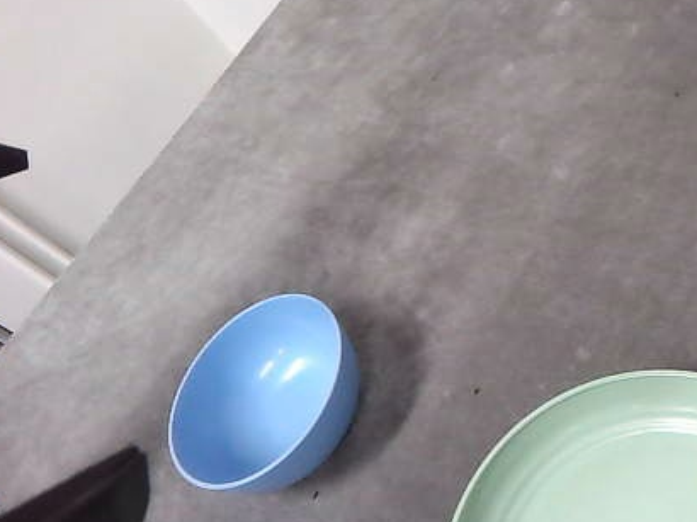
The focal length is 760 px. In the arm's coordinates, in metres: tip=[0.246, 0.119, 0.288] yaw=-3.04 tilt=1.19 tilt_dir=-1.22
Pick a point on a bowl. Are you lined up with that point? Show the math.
Bowl: pixel (264, 391)
Going straight down, the gripper lands: below the image
Offset right in the image ≈ -0.270 m
Offset up in the image ≈ 0.244 m
Image right, in the arm's axes = (cos(yaw), sin(yaw)) = (cos(-3.04), sin(-3.04)) = (-0.995, -0.101)
Image up, in the arm's axes = (-sin(yaw), cos(yaw)) = (0.101, -0.995)
Move = offset right × image right + offset up × image up = -0.270 × (-0.995, -0.101) + 0.244 × (0.101, -0.995) = (0.293, -0.216) m
Target = tip + move = (0.246, 0.119) + (0.293, -0.216) = (0.539, -0.097) m
Distance to move = √(0.293² + (-0.216)²) = 0.364 m
Lined up (within 0.02 m)? 0.364 ≥ 0.02, so no
